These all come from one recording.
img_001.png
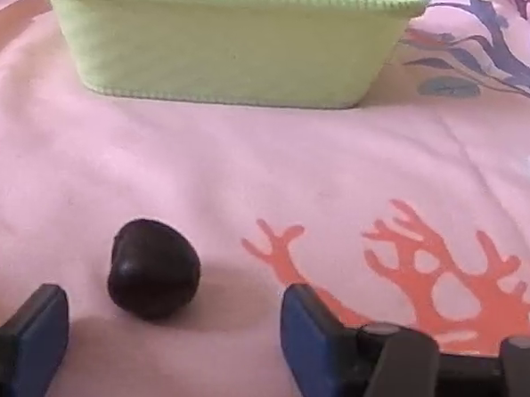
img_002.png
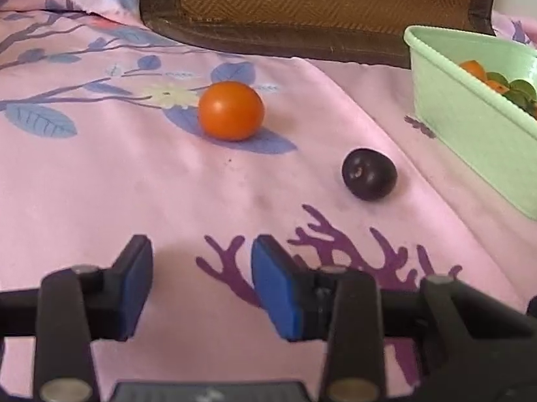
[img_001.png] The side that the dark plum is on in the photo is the left.
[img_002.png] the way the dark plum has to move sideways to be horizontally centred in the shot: left.
